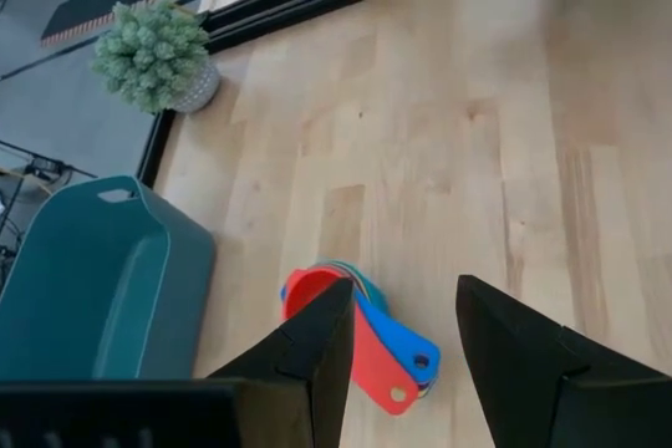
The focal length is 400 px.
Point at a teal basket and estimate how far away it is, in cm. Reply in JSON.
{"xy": [101, 309], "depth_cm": 50.2}
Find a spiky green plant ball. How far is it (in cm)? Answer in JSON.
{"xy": [151, 54], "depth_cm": 50.0}
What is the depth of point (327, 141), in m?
0.474
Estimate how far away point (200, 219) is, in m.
0.515
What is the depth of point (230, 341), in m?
0.426
